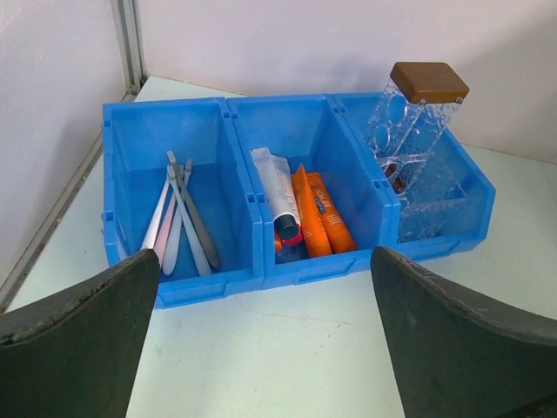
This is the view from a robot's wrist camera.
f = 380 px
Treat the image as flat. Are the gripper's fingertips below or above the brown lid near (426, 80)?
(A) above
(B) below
B
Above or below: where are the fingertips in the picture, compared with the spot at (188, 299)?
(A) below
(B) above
B
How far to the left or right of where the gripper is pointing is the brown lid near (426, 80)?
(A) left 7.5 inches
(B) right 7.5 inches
B
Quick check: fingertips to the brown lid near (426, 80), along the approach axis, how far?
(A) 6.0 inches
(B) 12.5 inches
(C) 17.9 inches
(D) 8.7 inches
B
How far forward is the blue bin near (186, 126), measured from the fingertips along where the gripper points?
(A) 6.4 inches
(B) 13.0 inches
B
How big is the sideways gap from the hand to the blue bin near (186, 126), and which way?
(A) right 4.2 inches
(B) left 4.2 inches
B
